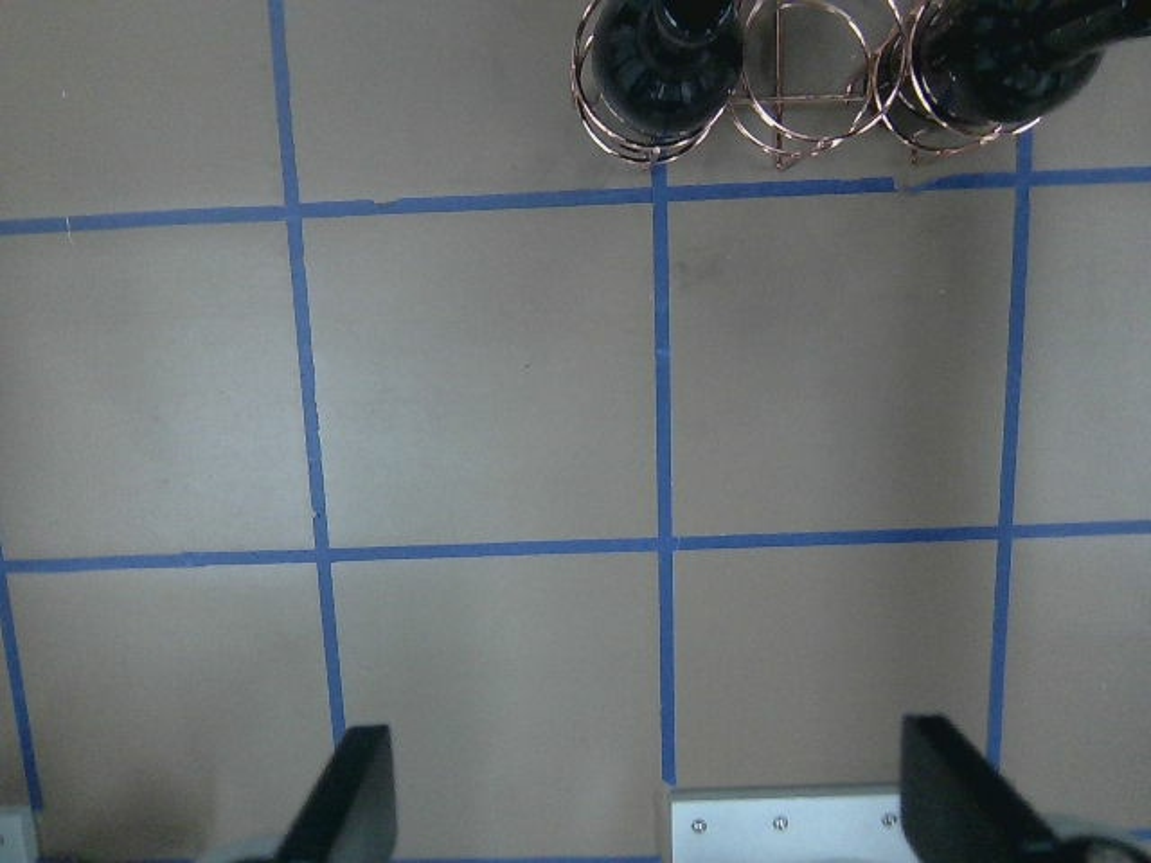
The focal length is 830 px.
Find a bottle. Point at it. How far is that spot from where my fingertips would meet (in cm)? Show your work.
Where the fingertips would meet: pixel (642, 738), depth ≈ 16.0 cm
Bottle: pixel (641, 35), depth ≈ 36.3 cm
Ahead = object depth - fingertip depth = 36.3 - 16.0 = 20.3 cm
Right of the fingertips ≈ 1.3 cm
Down from the fingertips ≈ -23.1 cm
Straight-line distance = √(ahead² + right² + down²) = √(20.3² + 1.3² + (-23.1)²) = 30.8 cm
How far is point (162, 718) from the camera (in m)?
0.618
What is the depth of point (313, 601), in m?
0.600
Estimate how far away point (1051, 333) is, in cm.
55.7
